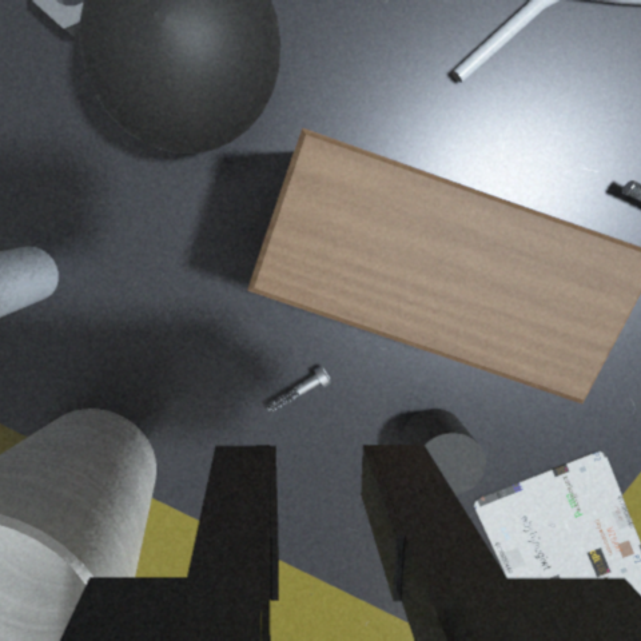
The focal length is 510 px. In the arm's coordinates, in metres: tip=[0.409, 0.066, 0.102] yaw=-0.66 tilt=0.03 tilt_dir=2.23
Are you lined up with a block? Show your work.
Block: at (448, 267)
Where the gripper would land: (303, 350)
Gap right in the picture ≈ 0.034 m
Gap up in the picture ≈ 0.040 m
Picture right, in the arm's axes = (cos(yaw), sin(yaw)) = (cos(-0.66), sin(-0.66)) = (0.790, -0.613)
Picture up, in the arm's axes = (-sin(yaw), cos(yaw)) = (0.613, 0.790)
Move = gap right × picture right + gap up × picture up = 0.034 × (0.790, -0.613) + 0.040 × (0.613, 0.790) = (0.051, 0.011) m
New position = tip + move = (0.409, 0.066) + (0.051, 0.011) = (0.460, 0.077) m
Length of the move = √(0.051² + 0.011²) = 0.052 m
Lined up (within 0.02 m)? 0.052 ≥ 0.02, so no
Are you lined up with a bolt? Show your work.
Bolt: at (301, 389)
Where the gripper would land: (303, 350)
Gap right in the picture ≈ -0.001 m
Gap up in the picture ≈ -0.013 m
Picture right, in the arm's axes = (cos(yaw), sin(yaw)) = (cos(-0.66), sin(-0.66)) = (0.790, -0.613)
Picture up, in the arm's axes = (-sin(yaw), cos(yaw)) = (0.613, 0.790)
Move = gap right × picture right + gap up × picture up = -0.001 × (0.790, -0.613) + (-0.013) × (0.613, 0.790) = (-0.009, -0.010) m
New position = tip + move = (0.409, 0.066) + (-0.009, -0.010) = (0.400, 0.056) m
Length of the move = √((-0.009)² + (-0.010)²) = 0.013 m
Lined up (within 0.02 m)? 0.013 < 0.02, so yes
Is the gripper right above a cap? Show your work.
Cap: at (448, 446)
Where the gripper would land: (303, 350)
Gap right in the picture ≈ 0.051 m
Gap up in the picture ≈ -0.028 m
Picture right, in the arm's axes = (cos(yaw), sin(yaw)) = (cos(-0.66), sin(-0.66)) = (0.790, -0.613)
Picture up, in the arm's axes = (-sin(yaw), cos(yaw)) = (0.613, 0.790)
Move = gap right × picture right + gap up × picture up = 0.051 × (0.790, -0.613) + (-0.028) × (0.613, 0.790) = (0.023, -0.053) m
New position = tip + move = (0.409, 0.066) + (0.023, -0.053) = (0.432, 0.013) m
Length of the move = √(0.023² + (-0.053)²) = 0.058 m
Lined up (within 0.02 m)? 0.058 ≥ 0.02, so no
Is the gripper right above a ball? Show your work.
Ball: at (182, 67)
Where the gripper would land: (303, 350)
Gap right in the picture ≈ -0.032 m
Gap up in the picture ≈ 0.089 m
Picture right, in the arm's axes = (cos(yaw), sin(yaw)) = (cos(-0.66), sin(-0.66)) = (0.790, -0.613)
Picture up, in the arm's axes = (-sin(yaw), cos(yaw)) = (0.613, 0.790)
Move = gap right × picture right + gap up × picture up = -0.032 × (0.790, -0.613) + 0.089 × (0.613, 0.790) = (0.029, 0.090) m
New position = tip + move = (0.409, 0.066) + (0.029, 0.090) = (0.438, 0.156) m
Length of the move = √(0.029² + 0.090²) = 0.095 m
Lined up (within 0.02 m)? 0.095 ≥ 0.02, so no
